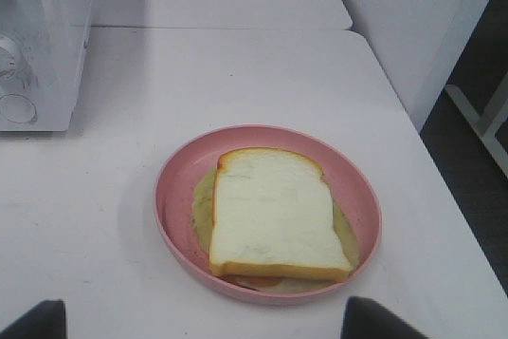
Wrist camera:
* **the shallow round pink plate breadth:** 20.6 centimeters.
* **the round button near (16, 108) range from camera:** 47.8 centimeters.
